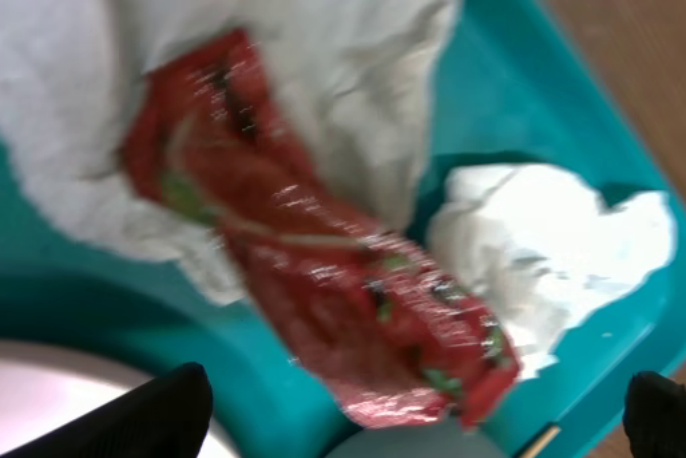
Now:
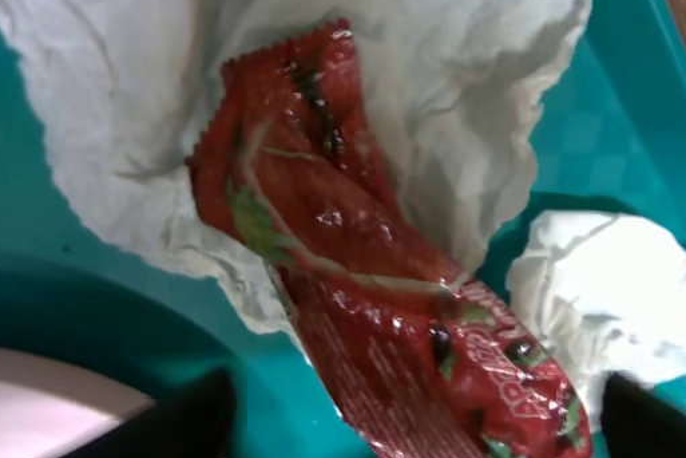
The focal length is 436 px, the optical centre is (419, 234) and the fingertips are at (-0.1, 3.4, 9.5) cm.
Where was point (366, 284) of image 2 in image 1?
[295, 243]
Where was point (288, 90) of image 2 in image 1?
[200, 90]
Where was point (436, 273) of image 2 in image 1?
[356, 229]
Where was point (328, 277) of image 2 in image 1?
[260, 241]
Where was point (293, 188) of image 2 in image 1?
[218, 170]
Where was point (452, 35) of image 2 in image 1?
[344, 27]
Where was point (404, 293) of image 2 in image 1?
[330, 249]
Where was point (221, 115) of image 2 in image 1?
[147, 116]
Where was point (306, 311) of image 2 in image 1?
[256, 276]
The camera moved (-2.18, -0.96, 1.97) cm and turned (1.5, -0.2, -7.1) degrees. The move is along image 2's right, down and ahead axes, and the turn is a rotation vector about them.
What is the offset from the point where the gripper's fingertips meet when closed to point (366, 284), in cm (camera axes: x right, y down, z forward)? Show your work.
Same point in image 1: (295, 243)
Lens distortion: small
With the camera's turn undone = (295, 243) rotated by (-1.5, 0.2, 7.1) degrees = (296, 239)
Disparity in x = 296 − 366 = -70 px
Pixels from centre = 296 − 419 = -123 px
Depth = (focal length × move right − pixels from centre × move ahead) ÷ disparity = (436 × (-2.18) − (-123) × 1.97) ÷ (-70) = (-950.48 − (-242.31)) ÷ (-70) = -708.17 ÷ (-70) = 10.1 cm
Right of the camera = (x − centre x) × depth ÷ focal length = (366 − 419) × 10.1 ÷ 436 = -1.2 cm
Down from the camera = (y − centre y) × depth ÷ focal length = (284 − 234) × 10.1 ÷ 436 = 1.2 cm
From the fingertips = (right, down, depth) − fingertips = (-1.2, 1.2, 10.1) − (-0.1, 3.4, 9.5) = (-1.1, -2.2, 0.6) cm
Would the fingertips close on that exact spot? maybe
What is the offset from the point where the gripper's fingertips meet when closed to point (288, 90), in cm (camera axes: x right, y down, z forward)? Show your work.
Same point in image 1: (200, 90)
Lens distortion: small
With the camera's turn undone = (200, 90) rotated by (-1.5, 0.2, 7.1) degrees = (222, 77)
Disparity in x = 222 − 288 = -66 px
Pixels from centre = 222 − 419 = -197 px
Depth = (focal length × move right − pixels from centre × move ahead) ÷ disparity = (436 × (-2.18) − (-197) × 1.97) ÷ (-66) = (-950.48 − (-388.09)) ÷ (-66) = -562.39 ÷ (-66) = 8.5 cm
Right of the camera = (x − centre x) × depth ÷ focal length = (288 − 419) × 8.5 ÷ 436 = -2.6 cm
Down from the camera = (y − centre y) × depth ÷ focal length = (90 − 234) × 8.5 ÷ 436 = -2.8 cm
From the fingertips = (right, down, depth) − fingertips = (-2.6, -2.8, 8.5) − (-0.1, 3.4, 9.5) = (-2.5, -6.2, -1.0) cm
Would the fingertips close on that exact spot? no
